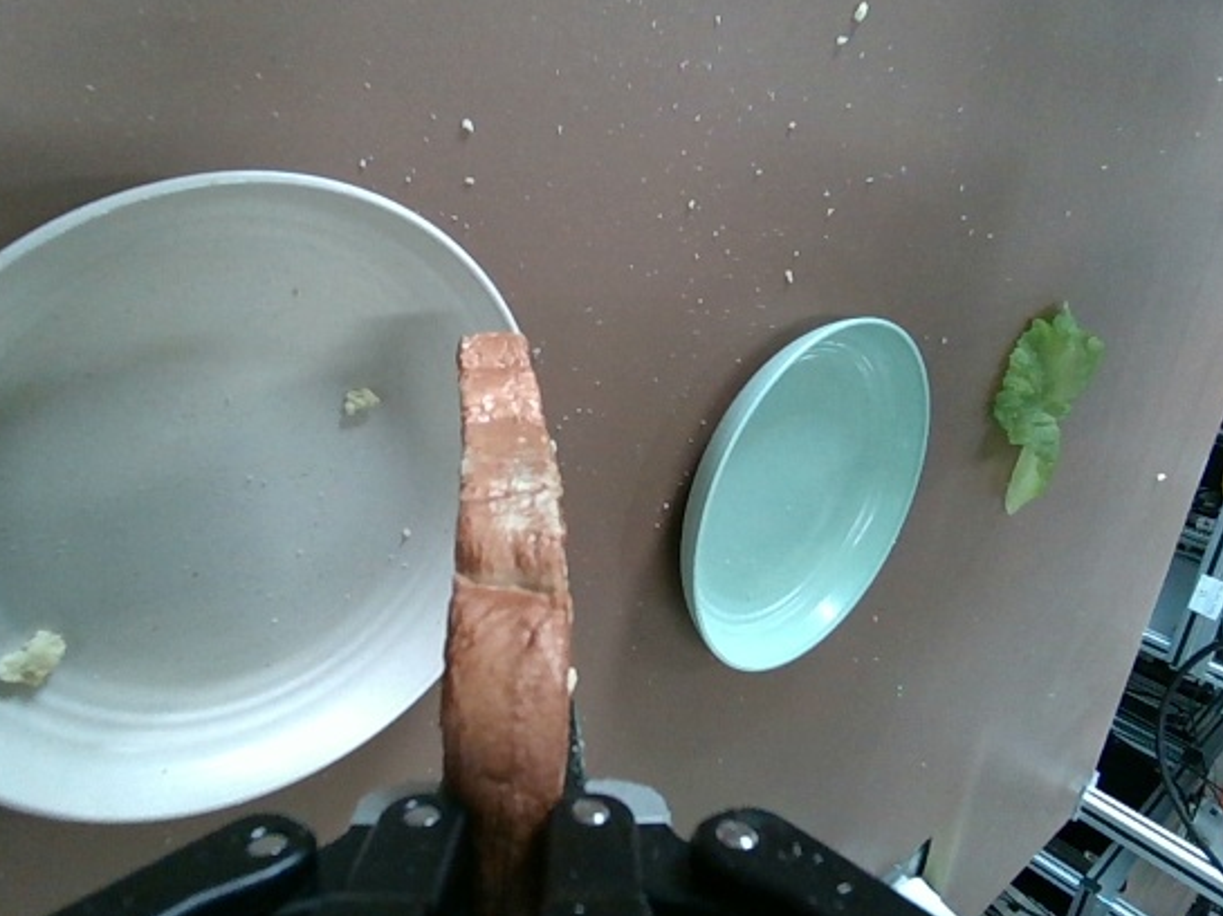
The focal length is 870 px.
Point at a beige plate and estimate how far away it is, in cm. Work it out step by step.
Position in the image: (144, 497)
Opposite edges: (85, 821), (227, 174)
Size in pixels = √((227 - 85)² + (821 - 174)²) = 662 px
True size ≈ 18.7 cm
Distance from the camera = focal length × true size / size in pixels = 870 × 18.7 / 662 = 24.6 cm
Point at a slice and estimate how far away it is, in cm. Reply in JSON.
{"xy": [512, 589], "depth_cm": 12.9}
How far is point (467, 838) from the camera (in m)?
0.119
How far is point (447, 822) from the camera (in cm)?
11.6
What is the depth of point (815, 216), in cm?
42.7
